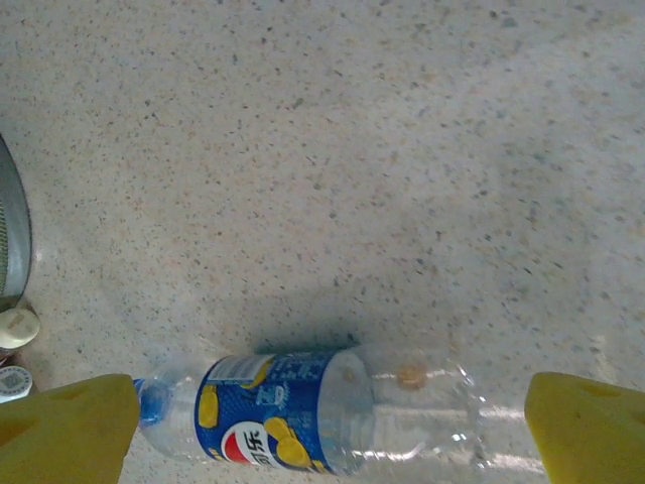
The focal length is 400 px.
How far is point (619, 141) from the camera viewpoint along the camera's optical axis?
0.151 metres

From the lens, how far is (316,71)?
0.648ft

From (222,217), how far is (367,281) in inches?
3.85

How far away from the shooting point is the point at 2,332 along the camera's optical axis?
32.3 centimetres

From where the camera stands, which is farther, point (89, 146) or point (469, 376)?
point (89, 146)

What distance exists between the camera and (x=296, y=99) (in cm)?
20.5

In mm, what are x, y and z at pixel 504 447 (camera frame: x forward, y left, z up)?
(193, -89, -99)

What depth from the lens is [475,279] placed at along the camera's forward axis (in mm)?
184

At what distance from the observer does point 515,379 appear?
0.185 meters

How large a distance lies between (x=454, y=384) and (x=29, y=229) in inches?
13.62

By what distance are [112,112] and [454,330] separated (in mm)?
254

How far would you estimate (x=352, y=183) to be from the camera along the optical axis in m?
0.201

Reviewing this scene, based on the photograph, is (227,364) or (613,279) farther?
(227,364)

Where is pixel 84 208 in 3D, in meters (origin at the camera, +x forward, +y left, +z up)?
(0.294, 0.180, 0.028)

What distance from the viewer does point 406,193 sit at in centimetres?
19.0

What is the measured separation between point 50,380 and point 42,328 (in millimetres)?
52

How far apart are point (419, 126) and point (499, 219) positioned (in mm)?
55

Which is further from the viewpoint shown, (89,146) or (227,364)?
(89,146)

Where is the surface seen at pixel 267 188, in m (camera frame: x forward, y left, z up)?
(0.223, 0.032, 0.033)

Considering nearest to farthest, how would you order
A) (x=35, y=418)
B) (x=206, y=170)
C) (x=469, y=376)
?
1. (x=35, y=418)
2. (x=469, y=376)
3. (x=206, y=170)

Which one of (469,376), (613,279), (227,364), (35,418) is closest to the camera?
(35,418)

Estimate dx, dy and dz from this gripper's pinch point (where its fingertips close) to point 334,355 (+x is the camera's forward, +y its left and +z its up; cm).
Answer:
(9.7, -0.3, -1.8)

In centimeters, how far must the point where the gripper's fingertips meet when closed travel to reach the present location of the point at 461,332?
11.8

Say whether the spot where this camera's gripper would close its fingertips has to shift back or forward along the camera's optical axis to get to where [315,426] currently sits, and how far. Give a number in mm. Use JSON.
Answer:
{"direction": "forward", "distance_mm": 75}

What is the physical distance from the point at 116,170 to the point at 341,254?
0.174 meters

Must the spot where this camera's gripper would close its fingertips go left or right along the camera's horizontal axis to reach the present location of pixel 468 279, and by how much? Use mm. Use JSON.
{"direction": "right", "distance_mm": 66}

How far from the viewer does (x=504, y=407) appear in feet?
0.621
